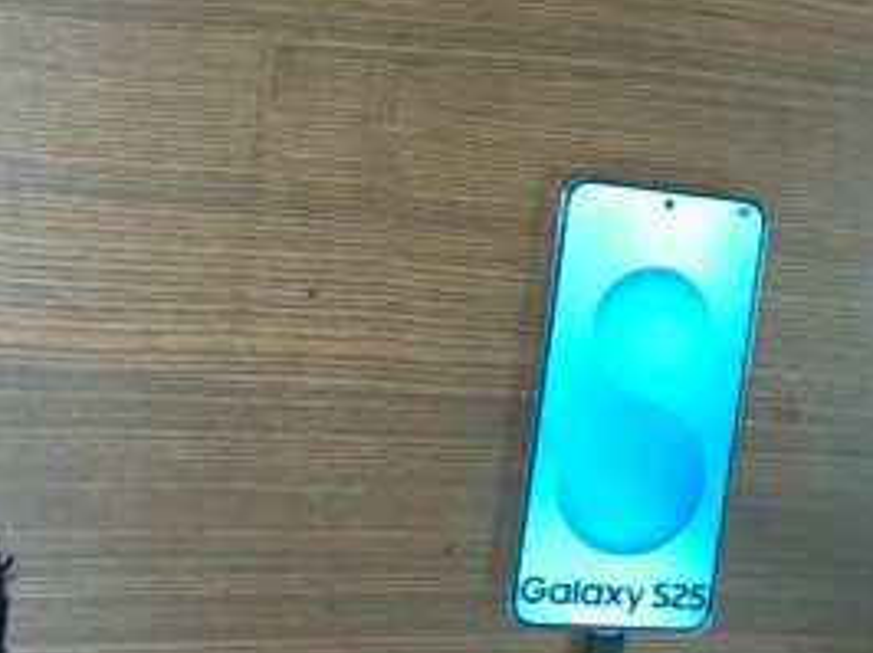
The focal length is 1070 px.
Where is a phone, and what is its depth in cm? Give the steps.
Position in the image: (661, 247)
Endpoints: (612, 629), (666, 192)
Size in the image = sqrt((666 - 612)^2 + (629 - 192)^2) = 440 px
True size: about 14.3 cm
Distance from the camera = focal length * true size / size in the image = 1070 * 14.3 / 440 = 34.8 cm
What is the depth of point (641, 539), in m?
0.347
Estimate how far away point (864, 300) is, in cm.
37.2
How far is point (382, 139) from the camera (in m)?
0.331
